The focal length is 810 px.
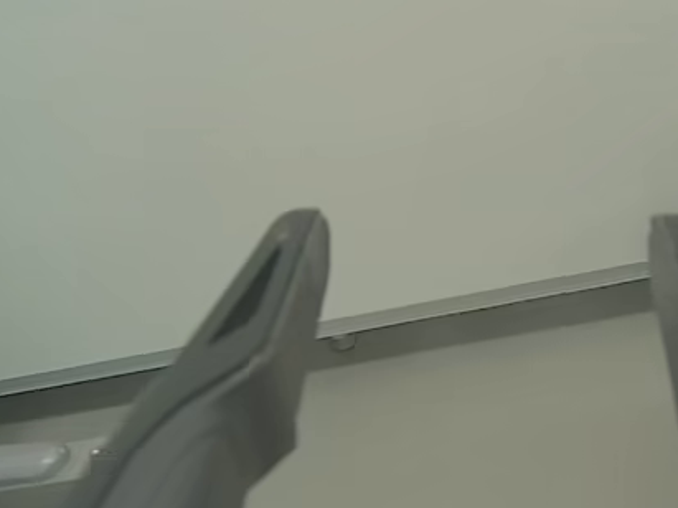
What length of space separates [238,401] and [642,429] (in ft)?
2.18

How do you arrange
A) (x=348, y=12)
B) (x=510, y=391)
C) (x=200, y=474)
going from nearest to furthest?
(x=200, y=474) < (x=348, y=12) < (x=510, y=391)

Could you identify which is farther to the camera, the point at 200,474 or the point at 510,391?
the point at 510,391

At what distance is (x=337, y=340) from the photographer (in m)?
0.89

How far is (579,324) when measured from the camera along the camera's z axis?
0.80 metres

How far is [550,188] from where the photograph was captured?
70.0 centimetres

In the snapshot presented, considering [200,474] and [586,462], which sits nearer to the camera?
[200,474]

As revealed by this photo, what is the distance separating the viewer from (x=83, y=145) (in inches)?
29.13

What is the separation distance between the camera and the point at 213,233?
30.59 inches

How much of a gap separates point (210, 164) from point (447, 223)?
218 mm

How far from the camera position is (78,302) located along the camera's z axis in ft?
2.79

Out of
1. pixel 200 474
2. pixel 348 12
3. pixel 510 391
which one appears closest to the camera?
pixel 200 474

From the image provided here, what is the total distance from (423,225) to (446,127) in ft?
0.34

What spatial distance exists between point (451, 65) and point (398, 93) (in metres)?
0.05

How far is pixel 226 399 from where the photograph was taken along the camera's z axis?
84 millimetres

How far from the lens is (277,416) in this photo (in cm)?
9.0

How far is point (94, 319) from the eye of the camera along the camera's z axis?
2.825ft

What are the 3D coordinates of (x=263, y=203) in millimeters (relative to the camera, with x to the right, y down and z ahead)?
(-66, -46, 747)

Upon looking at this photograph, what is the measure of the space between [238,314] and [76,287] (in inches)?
30.73

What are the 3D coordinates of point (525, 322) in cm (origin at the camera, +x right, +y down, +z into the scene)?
(19.4, 7.2, 83.4)

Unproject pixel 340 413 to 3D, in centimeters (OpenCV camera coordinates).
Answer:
(0.5, 15.6, 82.6)

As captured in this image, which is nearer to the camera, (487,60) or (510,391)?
(487,60)

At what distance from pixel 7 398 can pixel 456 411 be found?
0.52 metres
